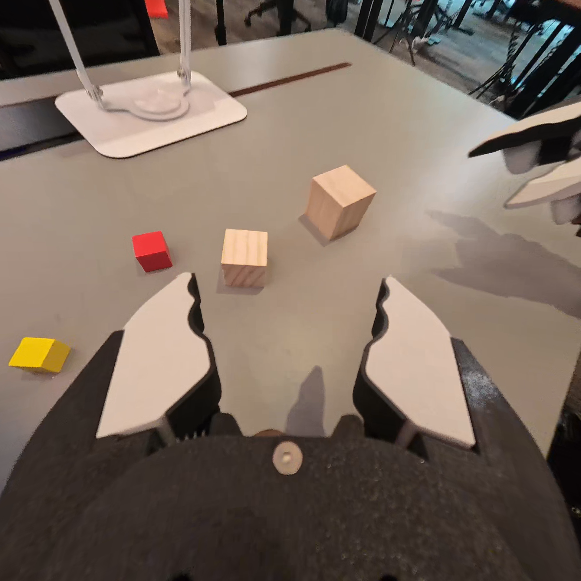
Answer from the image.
Looking at the surface at [65, 105] and the surface at [68, 304], what sits nearer the lens is the surface at [68, 304].
The camera sees the surface at [136, 448] at a depth of 5 cm.
The distance between the lens and the surface at [226, 93] is 41 cm.
The direct distance between the surface at [68, 304] and the surface at [549, 59] works out to 200 cm.
Comparing how far the surface at [431, 44] and the surface at [549, 59] are from the camera, the farther is the surface at [431, 44].
The distance from the camera to the surface at [175, 305] is 10 cm.
